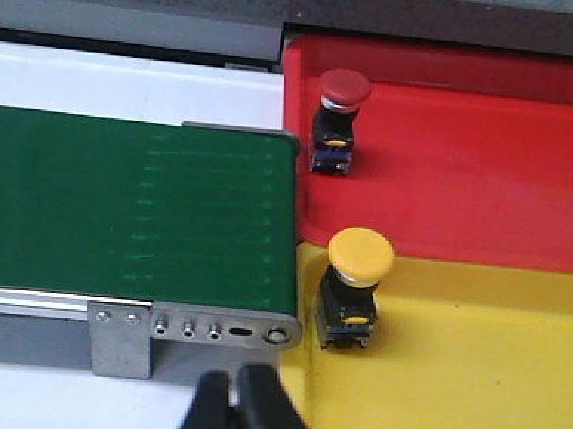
(1) How wide is the red button near 347,88 from the gripper's point of view?
Solution: 3.4 centimetres
(2) How far is the red button near 347,88 from where the picture was taken?
Solution: 51.8 centimetres
(3) If you measured straight from the yellow button near 360,252 to the bright yellow plastic tray near 518,417 with a ruler, what would you get?
Solution: 13.8 centimetres
(4) At what distance from the camera does the bright yellow plastic tray near 518,417 appear?
Solution: 42.9 centimetres
(5) distance camera the yellow button near 360,252
Solution: 41.0 centimetres
